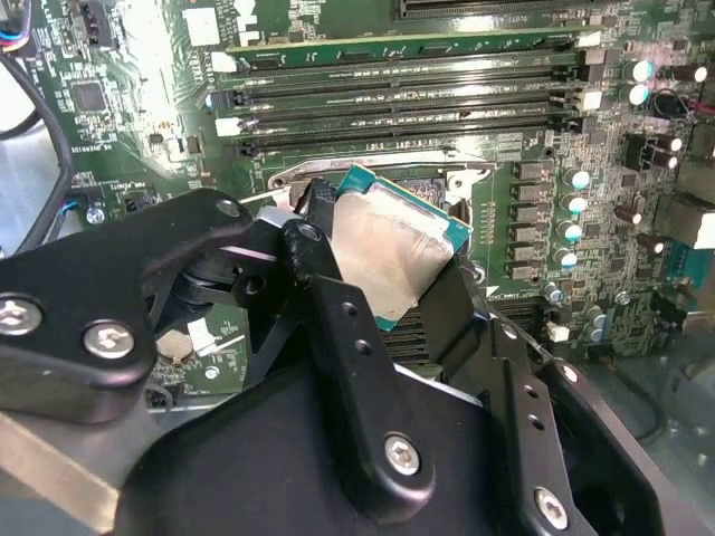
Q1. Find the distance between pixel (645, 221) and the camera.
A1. Pixel (645, 221) sits about 0.221 m away.

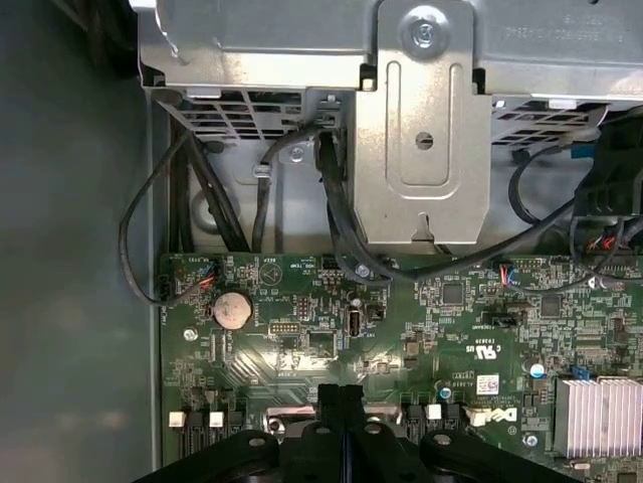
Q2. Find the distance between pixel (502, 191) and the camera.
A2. Pixel (502, 191) sits about 0.237 m away.

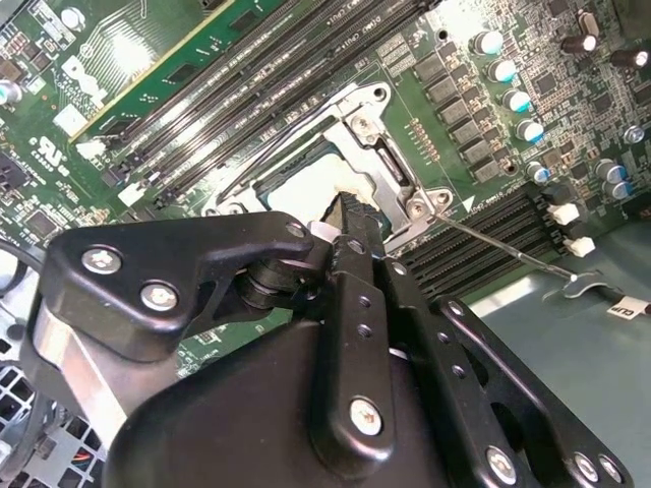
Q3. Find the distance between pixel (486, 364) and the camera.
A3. Pixel (486, 364) sits about 0.103 m away.

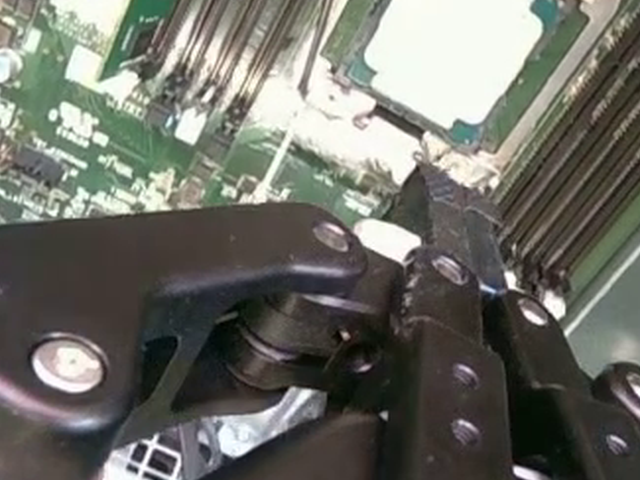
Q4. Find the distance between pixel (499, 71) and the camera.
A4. Pixel (499, 71) sits about 0.234 m away.

